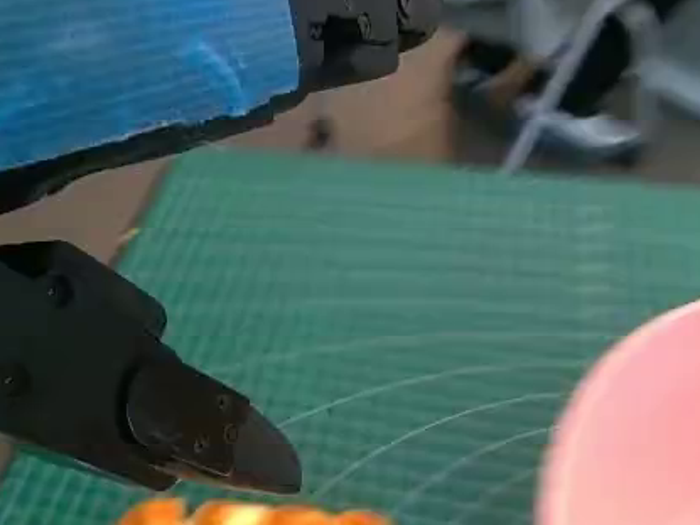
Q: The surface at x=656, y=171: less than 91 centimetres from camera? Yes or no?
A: no
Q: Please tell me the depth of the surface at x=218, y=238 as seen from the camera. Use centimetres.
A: 39.5 centimetres
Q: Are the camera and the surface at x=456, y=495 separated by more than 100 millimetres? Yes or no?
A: yes
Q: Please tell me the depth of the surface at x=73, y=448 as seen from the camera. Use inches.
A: 3.2 inches
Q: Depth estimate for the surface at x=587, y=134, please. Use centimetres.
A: 123.3 centimetres
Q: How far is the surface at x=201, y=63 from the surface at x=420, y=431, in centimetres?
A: 26.4 centimetres
